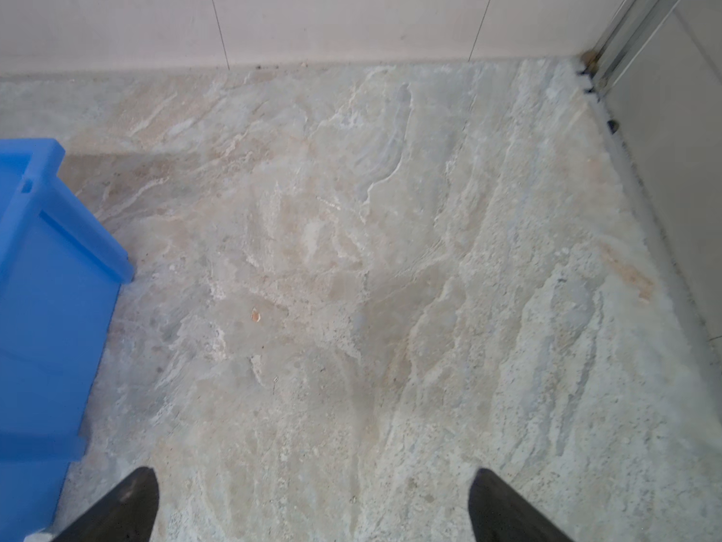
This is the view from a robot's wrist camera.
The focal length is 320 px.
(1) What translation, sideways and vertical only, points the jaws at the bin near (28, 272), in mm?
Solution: 181 mm to the left and 7 mm up.
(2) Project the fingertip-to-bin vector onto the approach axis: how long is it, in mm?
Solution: Approximately 121 mm.
